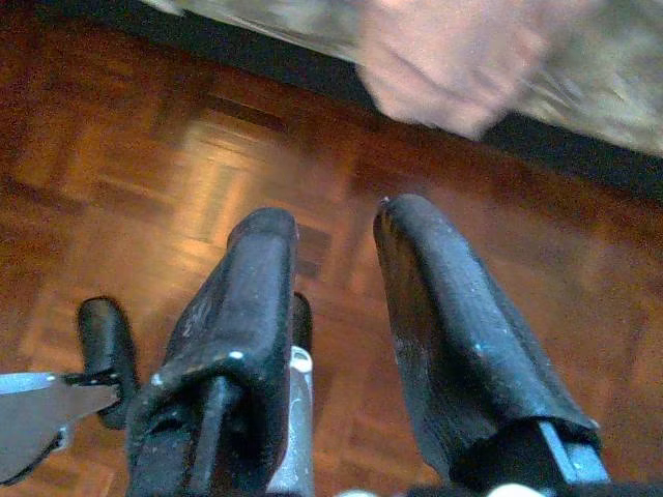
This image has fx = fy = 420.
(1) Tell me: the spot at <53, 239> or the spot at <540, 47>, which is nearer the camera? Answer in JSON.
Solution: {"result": "spot at <540, 47>"}
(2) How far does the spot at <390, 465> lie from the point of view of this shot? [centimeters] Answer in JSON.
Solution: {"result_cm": 66.6}
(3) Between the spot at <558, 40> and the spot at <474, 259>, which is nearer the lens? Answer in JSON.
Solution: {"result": "spot at <474, 259>"}
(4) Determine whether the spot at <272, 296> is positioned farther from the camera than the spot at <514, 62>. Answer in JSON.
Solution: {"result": false}
